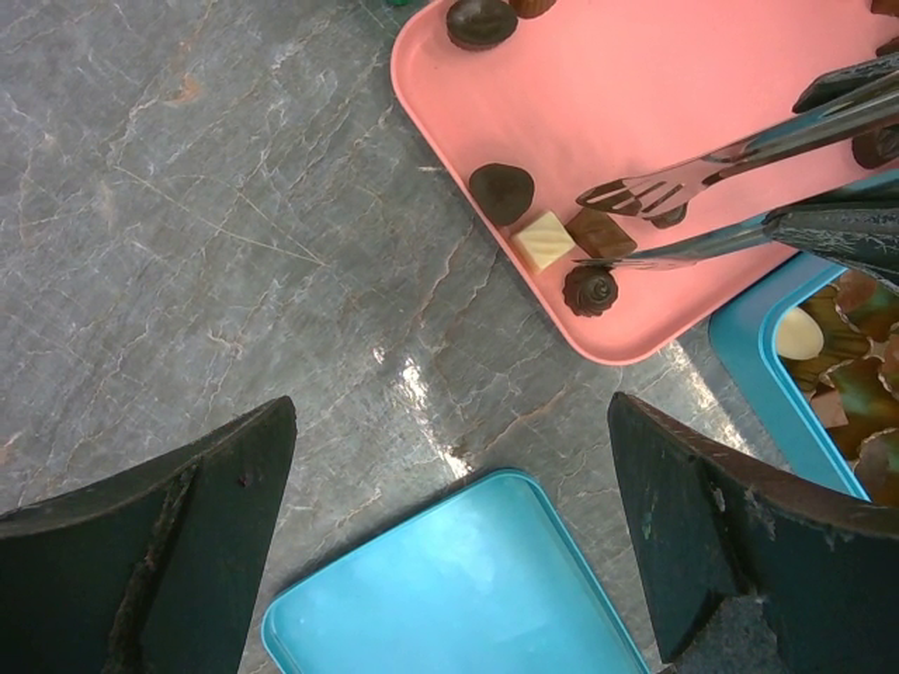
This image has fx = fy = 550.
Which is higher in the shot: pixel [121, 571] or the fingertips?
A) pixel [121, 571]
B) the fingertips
B)
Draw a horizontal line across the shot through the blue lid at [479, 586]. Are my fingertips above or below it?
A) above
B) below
A)
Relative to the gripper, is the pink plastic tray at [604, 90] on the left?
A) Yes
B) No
B)
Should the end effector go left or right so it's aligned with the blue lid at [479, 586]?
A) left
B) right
B)
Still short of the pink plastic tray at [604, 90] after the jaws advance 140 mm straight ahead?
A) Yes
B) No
A)
